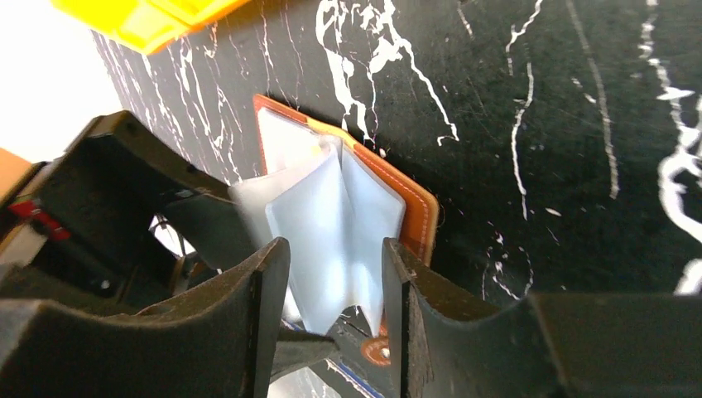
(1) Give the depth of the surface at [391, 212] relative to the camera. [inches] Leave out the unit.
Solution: 6.4
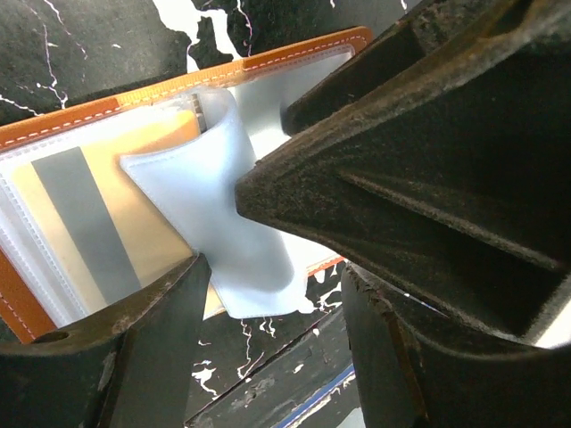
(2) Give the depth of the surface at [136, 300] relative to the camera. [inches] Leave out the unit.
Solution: 3.8
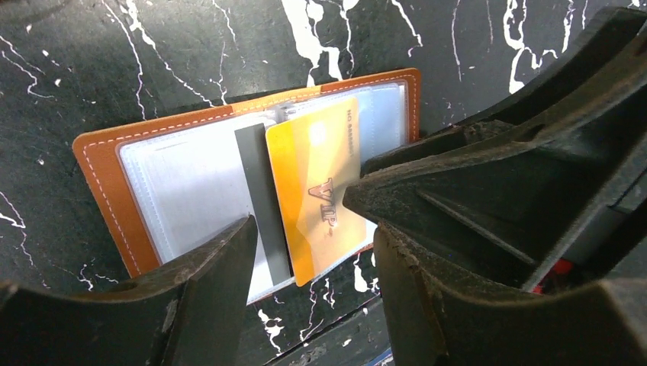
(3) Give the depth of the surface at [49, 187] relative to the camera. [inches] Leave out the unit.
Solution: 4.8
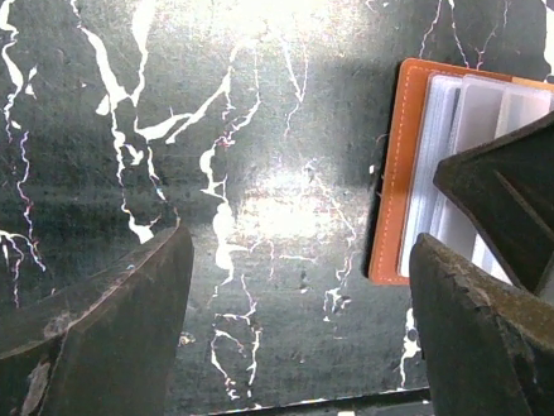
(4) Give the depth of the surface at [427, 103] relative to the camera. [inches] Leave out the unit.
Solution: 9.4
